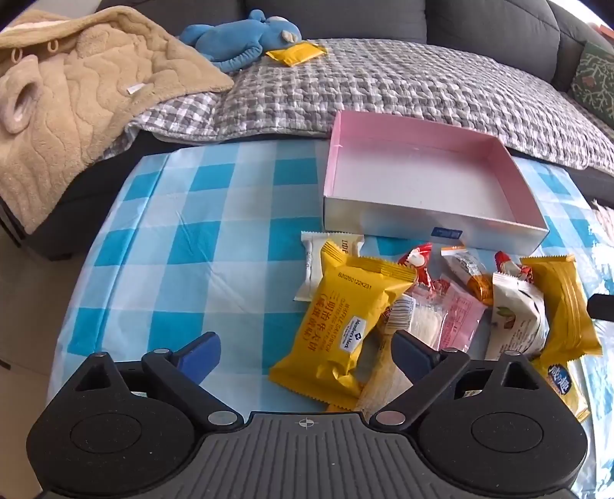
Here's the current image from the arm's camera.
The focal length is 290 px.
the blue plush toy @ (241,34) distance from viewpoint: 51.1 cm
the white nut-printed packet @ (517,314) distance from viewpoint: 18.5 cm
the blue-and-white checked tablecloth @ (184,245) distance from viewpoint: 30.2 cm
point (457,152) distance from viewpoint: 38.5 cm
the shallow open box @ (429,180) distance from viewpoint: 34.8 cm
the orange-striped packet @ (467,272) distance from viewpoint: 23.3 cm
